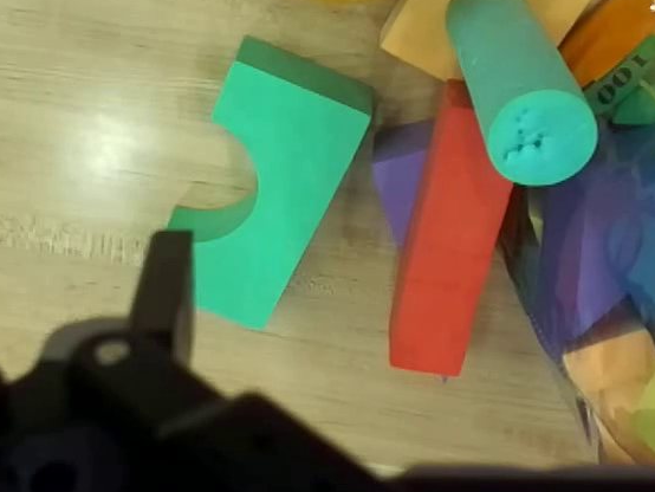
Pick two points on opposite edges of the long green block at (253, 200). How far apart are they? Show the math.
Real size ≈ 15.3 cm
Edge pixels: (207, 309), (314, 63)
Size in the image = √((314 - 207)² + (309 - 63)²) = 268 px
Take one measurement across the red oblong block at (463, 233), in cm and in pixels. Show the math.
Real size ≈ 4.0 cm
Edge pixels: (412, 220), (495, 241)
Size in the image = √((495 - 412)² + (241 - 220)²) = 86 px
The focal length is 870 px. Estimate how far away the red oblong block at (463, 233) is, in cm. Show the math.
Distance from the camera = focal length × real size / size in the image = 870 × 4.0 / 86 = 40.5 cm
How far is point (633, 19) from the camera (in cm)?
39.9
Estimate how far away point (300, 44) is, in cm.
45.8
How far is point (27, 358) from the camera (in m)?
0.579
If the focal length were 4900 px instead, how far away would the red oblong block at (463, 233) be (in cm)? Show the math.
Distance from the camera = focal length × real size / size in the image = 4900 × 4.0 / 86 = 227.9 cm
